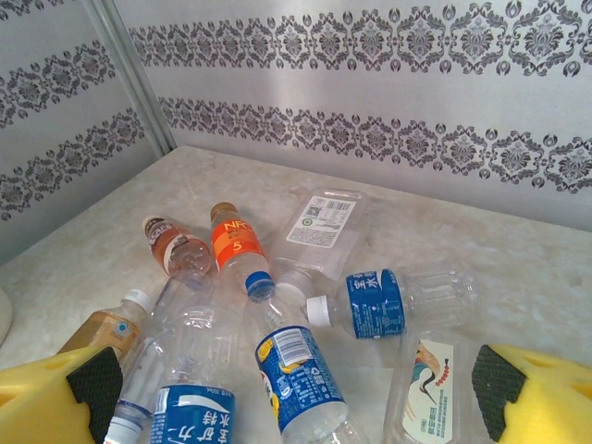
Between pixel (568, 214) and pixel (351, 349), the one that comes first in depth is pixel (351, 349).
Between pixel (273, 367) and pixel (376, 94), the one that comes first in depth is pixel (273, 367).
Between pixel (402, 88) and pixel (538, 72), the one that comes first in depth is pixel (538, 72).
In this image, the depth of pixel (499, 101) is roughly 0.404 m.
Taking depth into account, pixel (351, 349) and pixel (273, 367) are 0.096 m apart.
